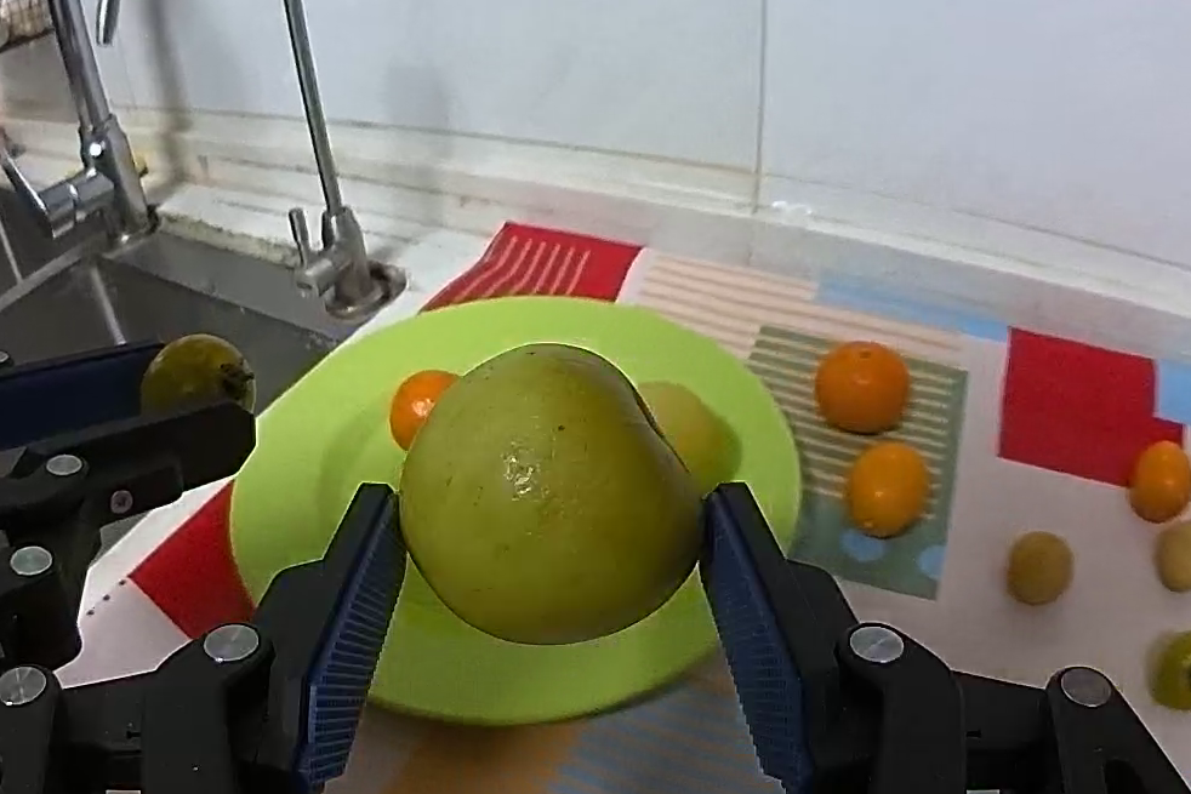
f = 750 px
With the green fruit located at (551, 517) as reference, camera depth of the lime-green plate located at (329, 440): farther.
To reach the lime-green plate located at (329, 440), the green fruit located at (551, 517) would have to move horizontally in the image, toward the left.
